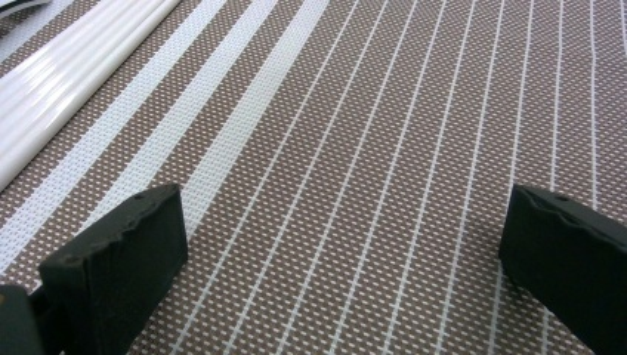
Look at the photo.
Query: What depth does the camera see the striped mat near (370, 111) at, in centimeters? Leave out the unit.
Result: 11.9
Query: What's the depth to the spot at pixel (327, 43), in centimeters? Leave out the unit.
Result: 13.6
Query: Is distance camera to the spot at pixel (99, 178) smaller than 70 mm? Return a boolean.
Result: False
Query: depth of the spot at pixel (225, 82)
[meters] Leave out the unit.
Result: 0.126
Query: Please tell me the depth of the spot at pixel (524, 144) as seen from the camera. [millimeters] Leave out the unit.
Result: 112
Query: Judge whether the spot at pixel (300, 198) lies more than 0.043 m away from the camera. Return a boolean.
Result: True
